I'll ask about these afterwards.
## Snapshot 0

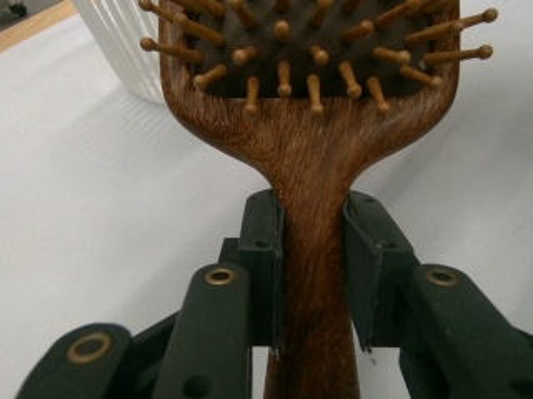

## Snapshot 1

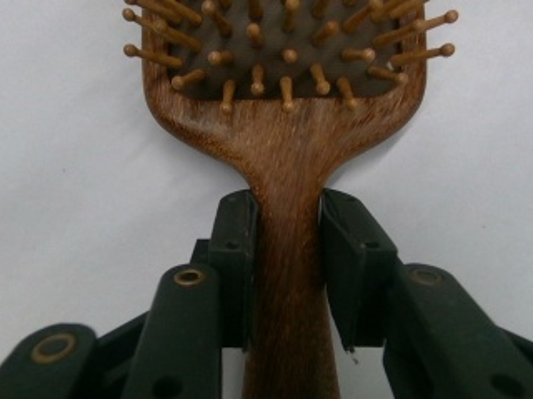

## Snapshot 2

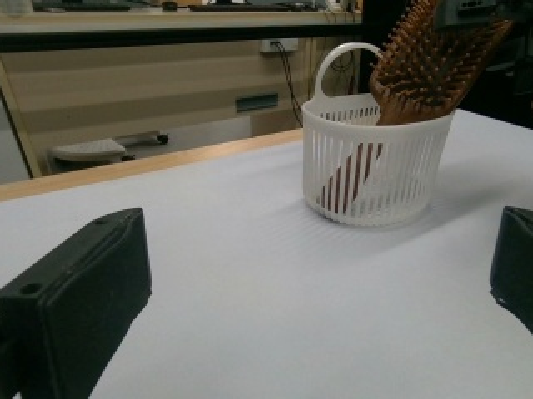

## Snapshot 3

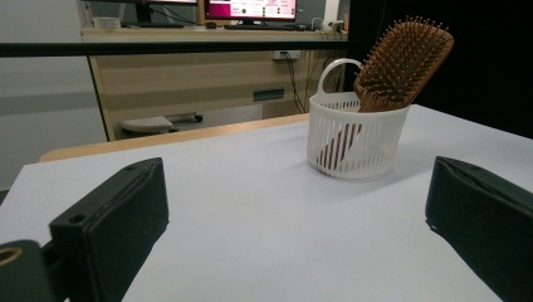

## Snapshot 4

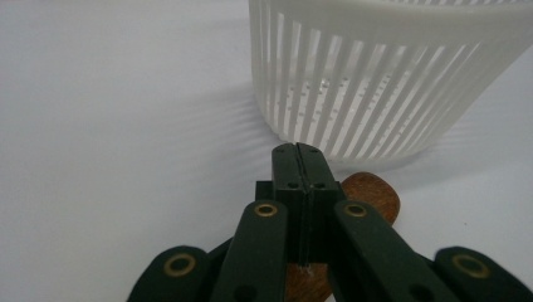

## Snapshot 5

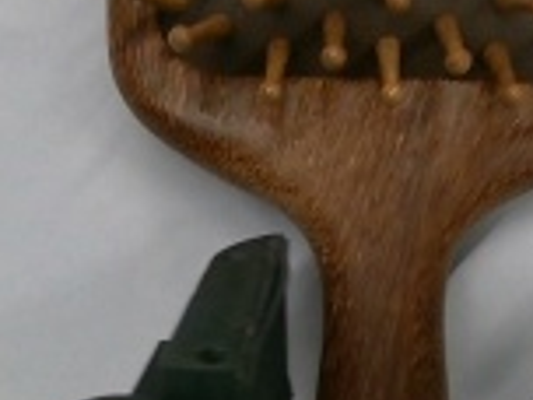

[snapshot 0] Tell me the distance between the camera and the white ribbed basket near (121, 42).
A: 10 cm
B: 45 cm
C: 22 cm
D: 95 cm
C
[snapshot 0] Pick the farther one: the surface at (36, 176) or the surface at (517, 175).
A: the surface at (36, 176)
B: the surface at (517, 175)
A
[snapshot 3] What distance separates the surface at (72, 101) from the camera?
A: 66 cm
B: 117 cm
B
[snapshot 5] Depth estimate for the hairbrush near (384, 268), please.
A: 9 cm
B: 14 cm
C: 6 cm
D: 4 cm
A
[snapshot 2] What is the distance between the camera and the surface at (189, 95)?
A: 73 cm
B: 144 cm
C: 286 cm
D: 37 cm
B
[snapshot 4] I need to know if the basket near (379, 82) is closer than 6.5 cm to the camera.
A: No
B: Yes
A
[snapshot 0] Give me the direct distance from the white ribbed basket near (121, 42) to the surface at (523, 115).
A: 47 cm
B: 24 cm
B
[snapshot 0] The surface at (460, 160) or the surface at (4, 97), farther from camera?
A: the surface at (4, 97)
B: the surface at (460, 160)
A
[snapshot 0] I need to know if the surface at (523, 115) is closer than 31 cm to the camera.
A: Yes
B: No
A
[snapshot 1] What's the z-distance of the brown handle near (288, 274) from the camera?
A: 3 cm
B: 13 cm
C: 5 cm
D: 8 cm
D
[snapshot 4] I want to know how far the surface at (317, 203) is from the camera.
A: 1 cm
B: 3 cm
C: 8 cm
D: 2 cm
C
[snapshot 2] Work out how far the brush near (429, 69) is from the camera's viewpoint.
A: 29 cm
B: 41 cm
A
